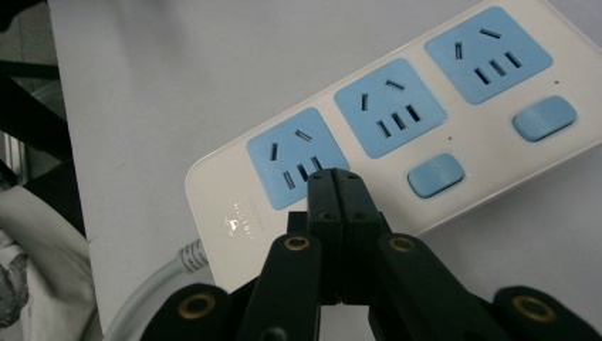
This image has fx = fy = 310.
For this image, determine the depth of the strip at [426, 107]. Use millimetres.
The distance from the camera to the strip at [426, 107] is 119 millimetres.
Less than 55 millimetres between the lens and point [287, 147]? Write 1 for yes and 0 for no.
0
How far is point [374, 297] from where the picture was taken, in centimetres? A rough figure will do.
From the viewpoint of this photo, point [374, 297] is 7 centimetres away.
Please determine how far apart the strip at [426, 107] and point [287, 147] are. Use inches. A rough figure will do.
The 3D distance between the strip at [426, 107] and point [287, 147] comes to 2 inches.
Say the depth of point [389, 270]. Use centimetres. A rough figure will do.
In camera coordinates, point [389, 270] has a depth of 6 centimetres.
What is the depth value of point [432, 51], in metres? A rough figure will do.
The camera sees point [432, 51] at a depth of 0.12 metres.
